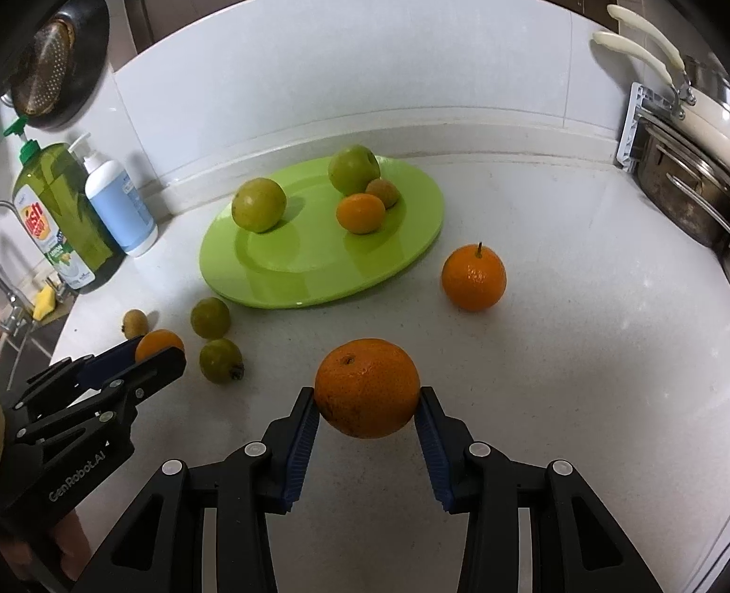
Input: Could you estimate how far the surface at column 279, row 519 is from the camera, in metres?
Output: The camera is 0.111 metres from the surface at column 279, row 519.
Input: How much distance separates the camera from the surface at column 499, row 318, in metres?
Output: Its depth is about 0.172 metres.
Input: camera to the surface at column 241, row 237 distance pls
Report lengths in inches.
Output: 10.0 inches from the camera.
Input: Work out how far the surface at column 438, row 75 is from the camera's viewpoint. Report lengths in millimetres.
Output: Around 266 millimetres.
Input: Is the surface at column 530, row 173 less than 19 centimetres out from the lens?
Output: No.
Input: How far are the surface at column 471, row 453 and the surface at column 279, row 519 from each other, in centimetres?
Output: roughly 10.9 centimetres
